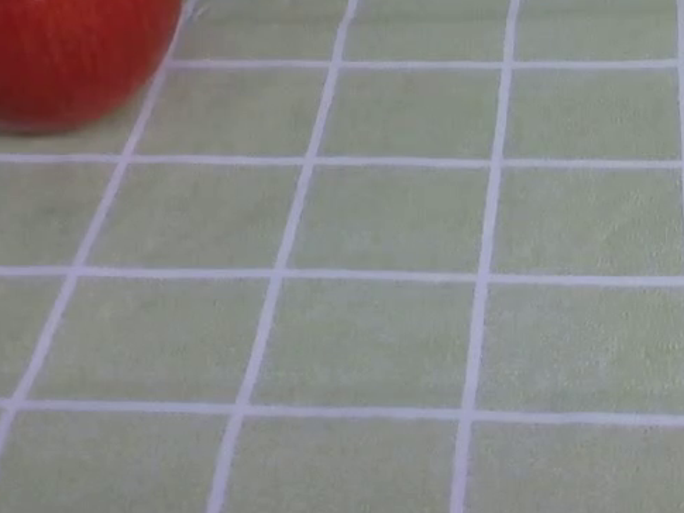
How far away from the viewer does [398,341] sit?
0.927ft

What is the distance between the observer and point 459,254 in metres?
0.297

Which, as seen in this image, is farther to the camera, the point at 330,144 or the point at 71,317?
the point at 330,144

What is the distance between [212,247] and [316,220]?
2.5cm

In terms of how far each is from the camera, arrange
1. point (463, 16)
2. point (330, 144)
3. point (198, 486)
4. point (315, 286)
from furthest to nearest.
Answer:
point (463, 16) → point (330, 144) → point (315, 286) → point (198, 486)

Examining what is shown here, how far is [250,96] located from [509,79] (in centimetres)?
7.0

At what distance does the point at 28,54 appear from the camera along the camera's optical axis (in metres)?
0.313

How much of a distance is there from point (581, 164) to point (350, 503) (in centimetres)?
10.7

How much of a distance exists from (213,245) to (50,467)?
0.066 meters

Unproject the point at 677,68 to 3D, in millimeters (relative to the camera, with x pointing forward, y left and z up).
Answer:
(332, -89, 50)

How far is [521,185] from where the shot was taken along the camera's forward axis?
0.310 meters

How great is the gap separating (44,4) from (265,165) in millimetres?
65

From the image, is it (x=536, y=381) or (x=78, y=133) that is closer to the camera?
(x=536, y=381)

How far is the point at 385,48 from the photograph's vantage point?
1.169ft

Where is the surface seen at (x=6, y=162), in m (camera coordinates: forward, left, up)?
(0.344, 0.085, 0.024)

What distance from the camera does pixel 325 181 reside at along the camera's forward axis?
1.057ft

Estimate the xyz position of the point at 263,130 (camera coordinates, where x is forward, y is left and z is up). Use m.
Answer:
(0.339, 0.020, 0.033)

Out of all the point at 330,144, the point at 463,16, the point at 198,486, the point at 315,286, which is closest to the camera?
the point at 198,486

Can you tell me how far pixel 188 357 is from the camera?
289 millimetres

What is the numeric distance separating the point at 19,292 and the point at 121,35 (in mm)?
66

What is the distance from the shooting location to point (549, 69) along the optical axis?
33.9cm

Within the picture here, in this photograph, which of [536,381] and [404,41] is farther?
[404,41]

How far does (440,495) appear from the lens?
0.254 m
